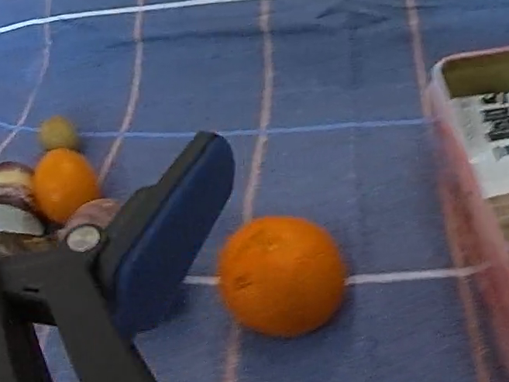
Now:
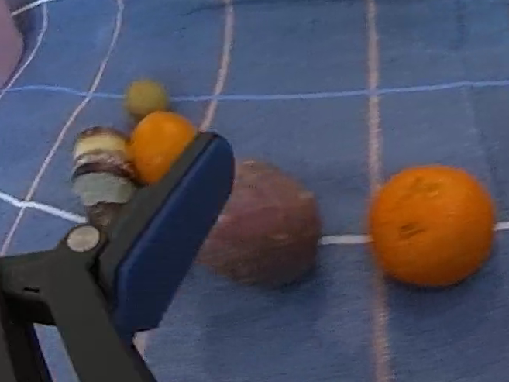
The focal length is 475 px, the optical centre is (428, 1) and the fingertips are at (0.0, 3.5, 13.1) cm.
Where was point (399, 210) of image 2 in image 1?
[237, 261]
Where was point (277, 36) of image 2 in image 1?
[180, 73]
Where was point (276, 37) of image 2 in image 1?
[179, 74]
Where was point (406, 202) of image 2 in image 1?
[244, 254]
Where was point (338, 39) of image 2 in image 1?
[236, 76]
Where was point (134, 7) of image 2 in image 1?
[59, 43]
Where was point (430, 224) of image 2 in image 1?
[261, 278]
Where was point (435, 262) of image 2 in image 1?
[270, 315]
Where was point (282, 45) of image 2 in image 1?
[184, 82]
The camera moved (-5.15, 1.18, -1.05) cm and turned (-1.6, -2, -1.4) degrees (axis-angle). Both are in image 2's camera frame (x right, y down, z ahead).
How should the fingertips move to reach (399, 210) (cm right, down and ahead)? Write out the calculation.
In image 1: (237, 261)
Lens distortion: too large to triangulate
Estimated depth ≈ 14.9 cm
Right of the camera ≈ -1.0 cm
Down from the camera ≈ 7.0 cm
From the fingertips = (right, down, depth) − fingertips = (-1.0, 7.0, 14.9) − (0.0, 3.5, 13.1) = (-1.0, 3.5, 1.8) cm
If I closed now, would that point be between the fingertips? no
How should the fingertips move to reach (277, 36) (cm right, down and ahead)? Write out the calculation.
In image 1: (180, 73)
Lens distortion: too large to triangulate
Estimated depth ≈ 27.4 cm
Right of the camera ≈ -9.0 cm
Down from the camera ≈ 2.1 cm
From the fingertips = (right, down, depth) − fingertips = (-9.0, 2.1, 27.4) − (0.0, 3.5, 13.1) = (-9.0, -1.4, 14.3) cm
If I closed now, would that point be between the fingertips? no
